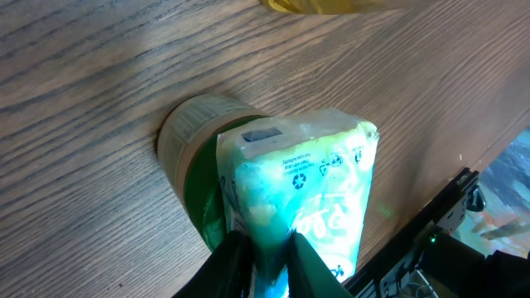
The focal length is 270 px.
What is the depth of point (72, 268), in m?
0.16
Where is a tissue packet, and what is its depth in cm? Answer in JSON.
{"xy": [295, 160], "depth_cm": 7.9}
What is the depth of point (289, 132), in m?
0.09
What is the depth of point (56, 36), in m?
0.12
